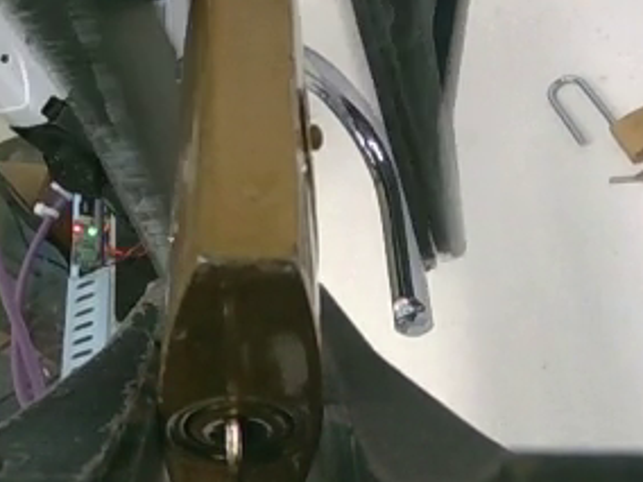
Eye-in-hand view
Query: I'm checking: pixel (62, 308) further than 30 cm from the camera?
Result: yes
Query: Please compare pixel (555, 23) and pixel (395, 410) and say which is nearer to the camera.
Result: pixel (395, 410)
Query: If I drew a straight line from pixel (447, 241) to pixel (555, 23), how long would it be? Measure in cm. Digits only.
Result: 47.1
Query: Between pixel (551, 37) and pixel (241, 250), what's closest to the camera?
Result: pixel (241, 250)
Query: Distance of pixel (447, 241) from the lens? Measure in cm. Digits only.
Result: 15.7
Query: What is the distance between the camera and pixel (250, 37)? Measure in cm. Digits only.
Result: 8.9
